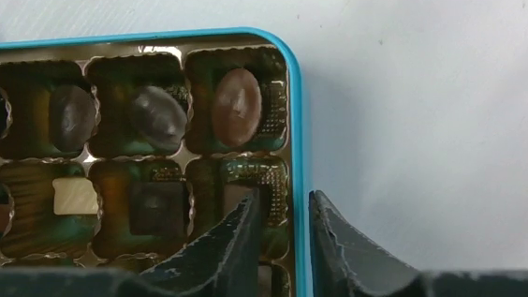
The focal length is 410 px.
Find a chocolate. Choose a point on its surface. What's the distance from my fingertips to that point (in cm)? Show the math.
Where the fingertips would meet: pixel (283, 198), depth: about 15.0 cm
Chocolate: pixel (236, 109), depth: about 16.7 cm
Forward = object depth - fingertip depth = 16.7 - 15.0 = 1.7 cm
Right of the fingertips: about -2.0 cm
Down from the fingertips: about -3.5 cm
Total distance = sqrt(forward^2 + right^2 + down^2) = sqrt(1.7^2 + (-2.0)^2 + (-3.5)^2) = 4.4 cm
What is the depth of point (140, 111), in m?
0.174
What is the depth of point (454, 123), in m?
0.197
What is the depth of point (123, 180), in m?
0.179
